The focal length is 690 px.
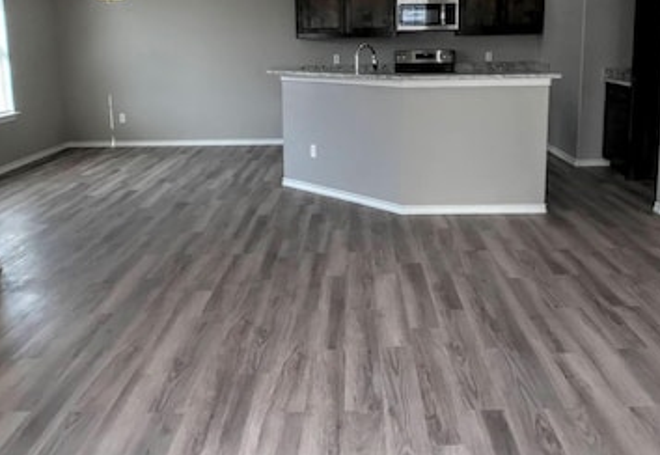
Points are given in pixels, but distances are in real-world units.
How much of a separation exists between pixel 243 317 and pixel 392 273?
3.41 feet

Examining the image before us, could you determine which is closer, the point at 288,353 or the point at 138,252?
the point at 288,353

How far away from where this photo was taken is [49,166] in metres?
7.97

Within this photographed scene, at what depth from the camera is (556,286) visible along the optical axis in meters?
3.93

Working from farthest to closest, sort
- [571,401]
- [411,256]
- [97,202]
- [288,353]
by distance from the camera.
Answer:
[97,202] > [411,256] > [288,353] > [571,401]

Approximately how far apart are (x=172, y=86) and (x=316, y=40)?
197 centimetres

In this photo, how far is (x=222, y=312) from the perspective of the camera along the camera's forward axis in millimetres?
3709

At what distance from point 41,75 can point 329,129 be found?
438 cm

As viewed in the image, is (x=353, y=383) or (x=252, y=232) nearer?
(x=353, y=383)

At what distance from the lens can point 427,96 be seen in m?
5.34

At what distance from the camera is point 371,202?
5848mm

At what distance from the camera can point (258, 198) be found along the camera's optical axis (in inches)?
245

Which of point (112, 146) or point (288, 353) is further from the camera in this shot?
point (112, 146)

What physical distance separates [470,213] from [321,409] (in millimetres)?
3138

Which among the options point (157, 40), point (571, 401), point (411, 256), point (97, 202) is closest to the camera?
point (571, 401)

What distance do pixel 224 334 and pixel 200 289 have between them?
67 cm

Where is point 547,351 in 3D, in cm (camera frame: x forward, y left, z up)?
(314, -99, -56)

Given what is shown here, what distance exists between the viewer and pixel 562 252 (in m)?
4.51

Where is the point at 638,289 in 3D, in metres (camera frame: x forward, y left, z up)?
(3.83, -1.73, -0.35)

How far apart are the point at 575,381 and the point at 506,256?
1.67m

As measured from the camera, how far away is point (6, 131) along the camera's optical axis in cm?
766

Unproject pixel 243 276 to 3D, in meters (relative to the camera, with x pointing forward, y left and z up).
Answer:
(4.24, 0.52, -0.29)

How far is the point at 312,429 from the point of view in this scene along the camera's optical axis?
2597 millimetres
